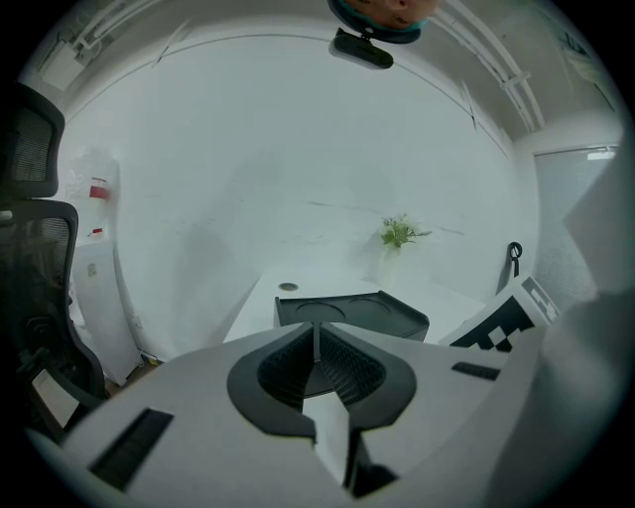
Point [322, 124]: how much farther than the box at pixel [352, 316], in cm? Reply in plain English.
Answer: Around 28 centimetres, I think.
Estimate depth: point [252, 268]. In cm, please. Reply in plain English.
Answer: Close to 56 centimetres.
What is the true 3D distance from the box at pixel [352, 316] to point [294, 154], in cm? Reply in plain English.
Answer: Around 58 centimetres.
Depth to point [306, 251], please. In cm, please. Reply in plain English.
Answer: The depth is 58 centimetres.
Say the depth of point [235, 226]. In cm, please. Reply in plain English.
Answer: It's roughly 53 centimetres from the lens.
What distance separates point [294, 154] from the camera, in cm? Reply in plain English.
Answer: It's about 52 centimetres away.
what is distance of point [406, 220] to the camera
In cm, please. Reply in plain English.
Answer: Depth: 49 centimetres.
